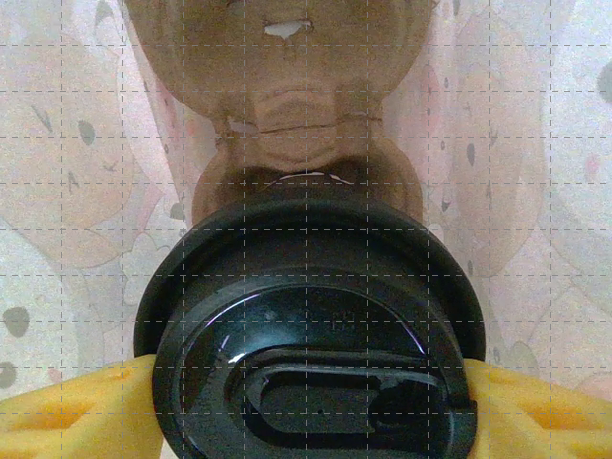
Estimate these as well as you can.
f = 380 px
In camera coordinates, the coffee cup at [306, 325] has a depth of 7.3 cm.
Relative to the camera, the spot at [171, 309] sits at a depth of 9.0 cm.
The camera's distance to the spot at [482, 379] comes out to 7.8 cm.
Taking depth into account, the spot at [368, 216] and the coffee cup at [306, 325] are 2.8 cm apart.
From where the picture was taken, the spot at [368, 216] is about 8.4 cm away.
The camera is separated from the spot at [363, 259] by 7.6 cm.
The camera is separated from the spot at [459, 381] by 7.6 cm.
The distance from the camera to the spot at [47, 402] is 7.0 cm.
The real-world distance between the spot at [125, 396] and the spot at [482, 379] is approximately 7.2 cm.
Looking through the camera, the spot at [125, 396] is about 7.2 cm away.
